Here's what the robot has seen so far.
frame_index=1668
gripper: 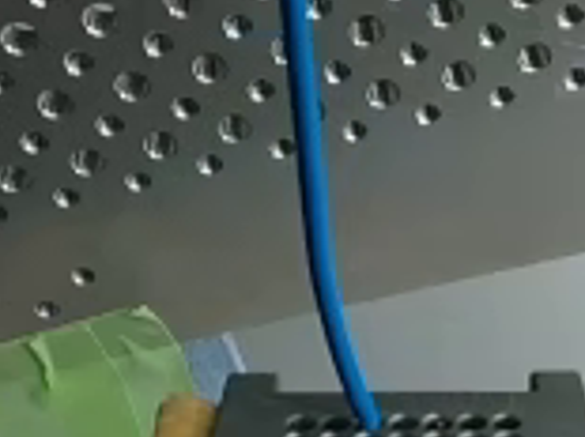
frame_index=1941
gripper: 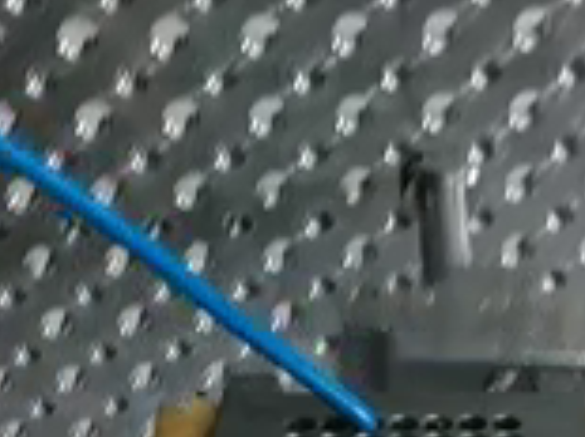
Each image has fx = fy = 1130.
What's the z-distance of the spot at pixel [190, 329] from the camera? The spot at pixel [190, 329] sits about 12.0 inches away.
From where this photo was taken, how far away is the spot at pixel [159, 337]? Somewhere near 12.1 inches.
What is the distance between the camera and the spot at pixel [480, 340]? I'd estimate 6.2 inches.
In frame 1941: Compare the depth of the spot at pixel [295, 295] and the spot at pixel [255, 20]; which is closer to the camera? The spot at pixel [255, 20] is closer.
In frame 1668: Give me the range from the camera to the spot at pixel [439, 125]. It's roughly 11.9 inches from the lens.
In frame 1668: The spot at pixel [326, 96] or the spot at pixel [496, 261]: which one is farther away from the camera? Farther: the spot at pixel [496, 261]
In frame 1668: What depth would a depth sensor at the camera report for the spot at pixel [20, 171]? Roughly 12.1 inches from the viewpoint.
